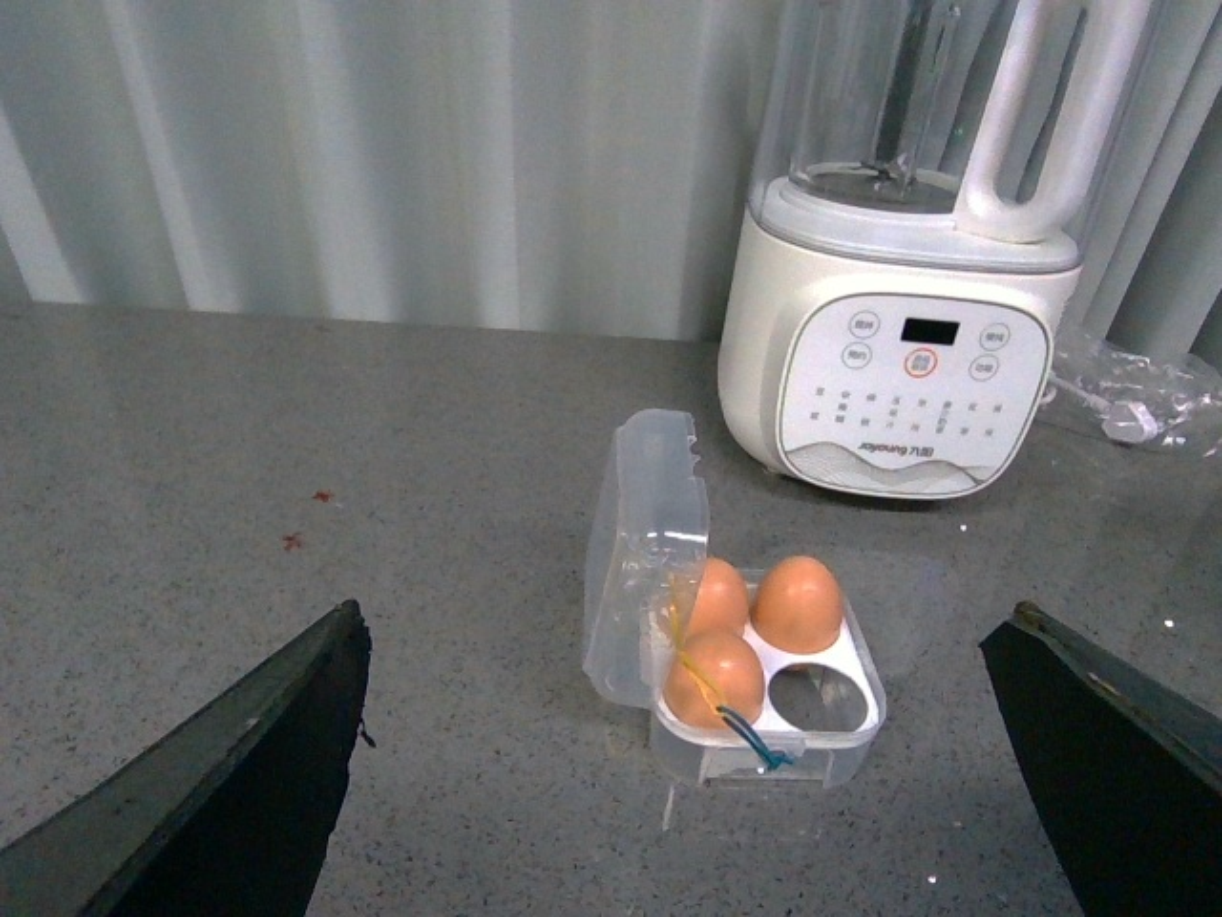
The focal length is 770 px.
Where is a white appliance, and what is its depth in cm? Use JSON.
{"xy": [930, 142], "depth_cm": 50.9}
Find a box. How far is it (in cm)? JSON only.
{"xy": [825, 705], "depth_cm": 32.8}
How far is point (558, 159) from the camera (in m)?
0.64
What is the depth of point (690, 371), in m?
0.70
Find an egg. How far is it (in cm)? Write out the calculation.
Position in the image: (799, 600)
Opposite edges: (759, 591), (841, 618)
Span in pixels = sqrt((841 - 759)^2 + (618 - 591)^2) = 86 px
True span: about 3.8 cm
Depth = focal length * true span / span in pixels = 770 * 3.8 / 86 = 34.0 cm
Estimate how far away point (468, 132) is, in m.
0.63
